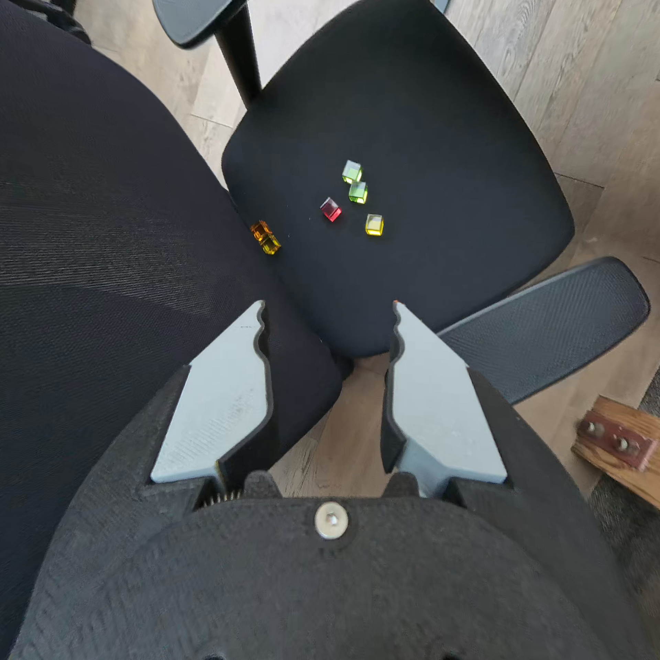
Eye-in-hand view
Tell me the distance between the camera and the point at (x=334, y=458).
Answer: 978 millimeters, roughly.
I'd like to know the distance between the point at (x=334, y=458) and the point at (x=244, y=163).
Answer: Roughly 908 millimeters.
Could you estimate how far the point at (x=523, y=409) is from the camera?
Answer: Approximately 869 millimeters.
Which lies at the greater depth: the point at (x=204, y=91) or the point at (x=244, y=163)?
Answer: The point at (x=204, y=91) is the more distant one.
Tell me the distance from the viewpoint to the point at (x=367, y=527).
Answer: Roughly 49 millimeters.
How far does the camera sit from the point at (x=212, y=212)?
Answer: About 322 millimeters.
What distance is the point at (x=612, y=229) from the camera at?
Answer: The point at (x=612, y=229) sits about 804 millimeters away.
